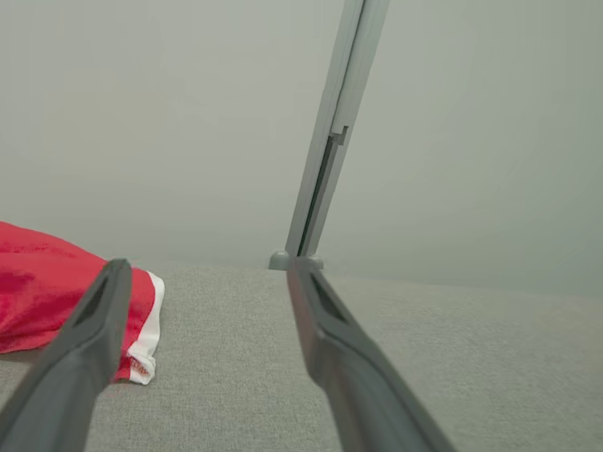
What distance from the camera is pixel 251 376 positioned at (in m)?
0.291

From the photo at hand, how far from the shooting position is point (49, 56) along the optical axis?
22.47 inches

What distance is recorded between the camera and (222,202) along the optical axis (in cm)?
74.8

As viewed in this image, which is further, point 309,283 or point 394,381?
point 309,283

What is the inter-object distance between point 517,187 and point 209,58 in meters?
0.659

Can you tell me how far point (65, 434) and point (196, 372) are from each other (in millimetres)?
239

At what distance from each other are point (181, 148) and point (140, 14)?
22.0 centimetres

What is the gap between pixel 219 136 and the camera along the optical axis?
0.697 metres

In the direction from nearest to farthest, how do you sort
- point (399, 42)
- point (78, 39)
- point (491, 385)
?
1. point (491, 385)
2. point (78, 39)
3. point (399, 42)

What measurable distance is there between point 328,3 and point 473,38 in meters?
0.262

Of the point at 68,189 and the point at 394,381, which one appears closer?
the point at 394,381

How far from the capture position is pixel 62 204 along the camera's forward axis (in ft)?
2.191

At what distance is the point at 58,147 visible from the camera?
0.628m

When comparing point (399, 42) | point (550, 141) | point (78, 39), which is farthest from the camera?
point (550, 141)

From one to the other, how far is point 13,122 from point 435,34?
73.4 cm

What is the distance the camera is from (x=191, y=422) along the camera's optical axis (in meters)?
0.238

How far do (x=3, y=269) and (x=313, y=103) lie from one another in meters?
0.585

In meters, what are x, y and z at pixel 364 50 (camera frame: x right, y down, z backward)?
(0.102, -0.295, -0.705)

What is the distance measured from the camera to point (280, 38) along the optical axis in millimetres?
659

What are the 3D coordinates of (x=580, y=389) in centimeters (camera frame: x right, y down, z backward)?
(24.1, 14.4, -38.4)

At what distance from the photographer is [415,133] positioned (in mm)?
789

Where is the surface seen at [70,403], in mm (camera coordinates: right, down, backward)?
(-39, 30, -59)

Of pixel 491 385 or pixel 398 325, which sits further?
pixel 398 325
